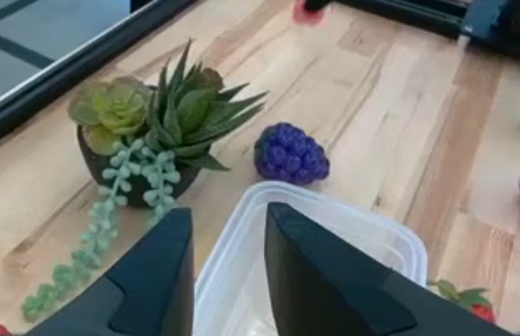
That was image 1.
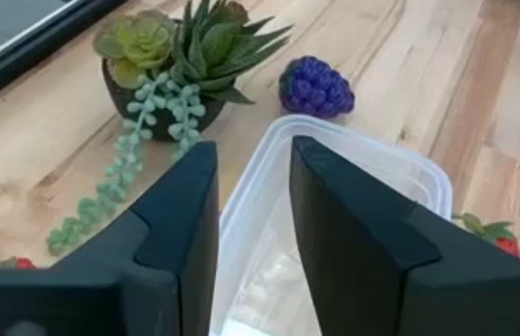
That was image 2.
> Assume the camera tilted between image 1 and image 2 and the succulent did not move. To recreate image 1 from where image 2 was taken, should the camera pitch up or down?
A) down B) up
B)
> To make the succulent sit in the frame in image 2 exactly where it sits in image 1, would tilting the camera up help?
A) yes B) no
A)
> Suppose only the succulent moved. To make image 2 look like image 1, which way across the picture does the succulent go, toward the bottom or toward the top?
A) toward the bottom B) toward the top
A)
